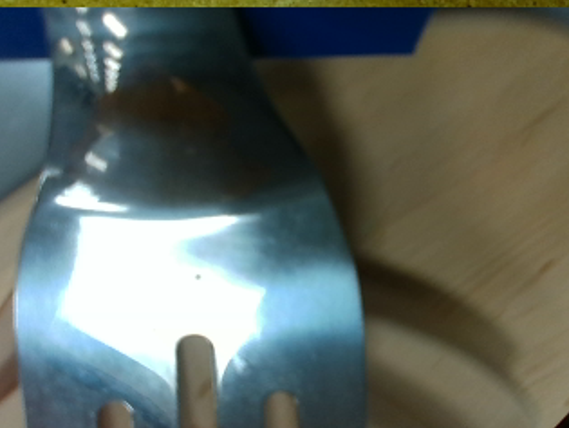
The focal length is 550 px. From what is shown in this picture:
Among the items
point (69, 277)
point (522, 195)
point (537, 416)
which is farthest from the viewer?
point (537, 416)

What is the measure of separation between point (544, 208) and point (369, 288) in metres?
0.038

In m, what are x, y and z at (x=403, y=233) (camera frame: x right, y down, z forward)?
(0.022, 0.004, 0.103)

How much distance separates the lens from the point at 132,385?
79 millimetres

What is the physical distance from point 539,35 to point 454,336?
5.5 cm

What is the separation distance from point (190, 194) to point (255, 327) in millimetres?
21

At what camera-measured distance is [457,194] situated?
0.102m

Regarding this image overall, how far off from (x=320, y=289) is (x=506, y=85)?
0.049m

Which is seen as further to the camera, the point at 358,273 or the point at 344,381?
the point at 358,273

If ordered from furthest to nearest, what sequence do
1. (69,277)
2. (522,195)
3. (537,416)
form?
(537,416) → (522,195) → (69,277)

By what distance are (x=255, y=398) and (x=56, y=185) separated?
41mm

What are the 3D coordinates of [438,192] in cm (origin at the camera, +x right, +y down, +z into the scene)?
(2.8, -0.4, 10.1)

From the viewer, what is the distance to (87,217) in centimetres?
7.7

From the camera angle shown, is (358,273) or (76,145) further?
(358,273)

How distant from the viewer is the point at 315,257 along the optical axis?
8.0cm

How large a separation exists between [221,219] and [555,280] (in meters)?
0.076

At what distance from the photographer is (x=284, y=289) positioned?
7.9cm

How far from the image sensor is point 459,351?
0.098m

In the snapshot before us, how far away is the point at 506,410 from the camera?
0.103m

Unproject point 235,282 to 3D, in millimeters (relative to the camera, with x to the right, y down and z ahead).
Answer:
(-7, 10, 79)

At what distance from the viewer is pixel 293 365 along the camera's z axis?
3.16 inches

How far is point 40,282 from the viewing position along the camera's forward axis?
0.251 ft

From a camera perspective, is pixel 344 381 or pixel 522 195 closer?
pixel 344 381
